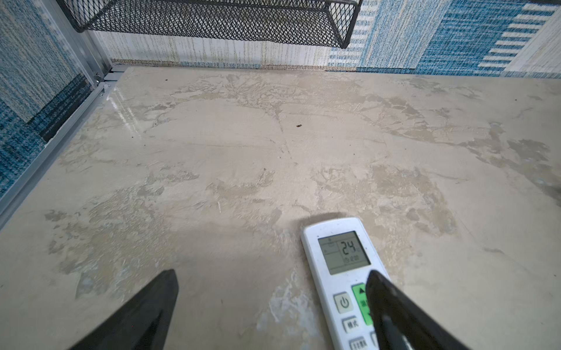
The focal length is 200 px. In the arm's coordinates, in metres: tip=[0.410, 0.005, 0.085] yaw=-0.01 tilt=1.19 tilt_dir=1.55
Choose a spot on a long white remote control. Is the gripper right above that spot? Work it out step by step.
Long white remote control: at (342, 254)
Going straight down, the gripper lands at: (263, 307)
Gap right in the image: about 0.062 m
Gap up in the image: about 0.031 m
Image right, in the arm's axes = (cos(yaw), sin(yaw)) = (cos(-0.01), sin(-0.01)) = (1.000, -0.010)
Image up, in the arm's axes = (-sin(yaw), cos(yaw)) = (0.010, 1.000)
Move = gap right * image right + gap up * image up = 0.062 * (1.000, -0.010) + 0.031 * (0.010, 1.000) = (0.062, 0.030) m
New position = tip + move = (0.410, 0.005) + (0.062, 0.030) = (0.472, 0.035) m
Distance to move = sqrt(0.062^2 + 0.030^2) = 0.069 m
Lined up (within 0.02 m)? 0.069 >= 0.02, so no
